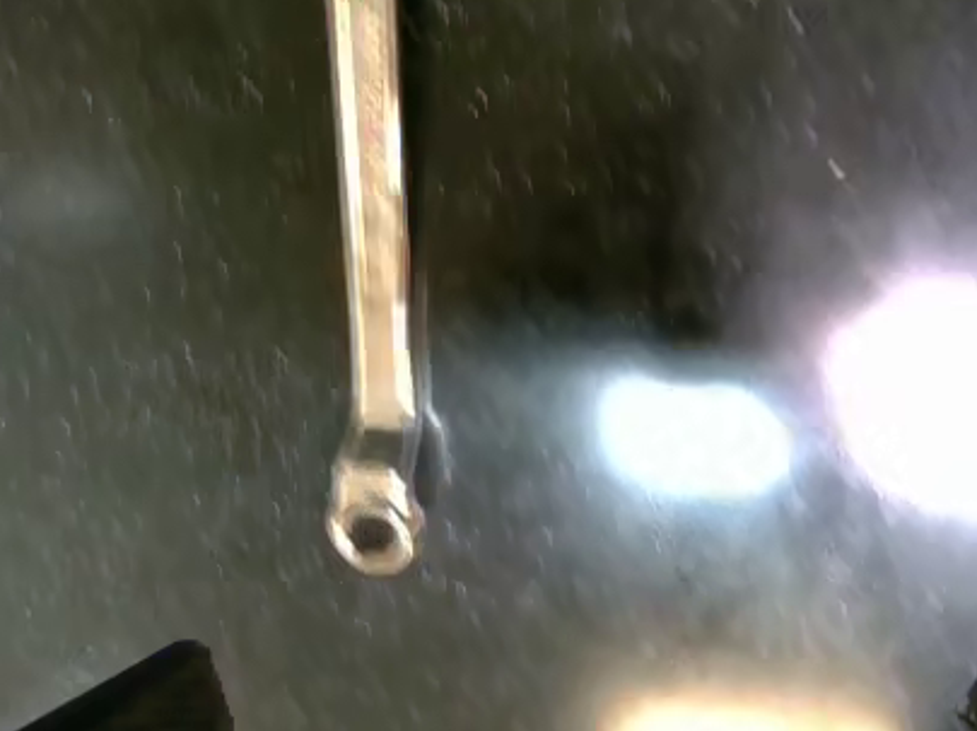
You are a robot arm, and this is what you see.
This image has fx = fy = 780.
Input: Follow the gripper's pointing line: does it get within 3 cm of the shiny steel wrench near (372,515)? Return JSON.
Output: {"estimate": false}
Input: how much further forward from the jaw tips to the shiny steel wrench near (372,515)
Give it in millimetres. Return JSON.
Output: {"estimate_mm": 67}
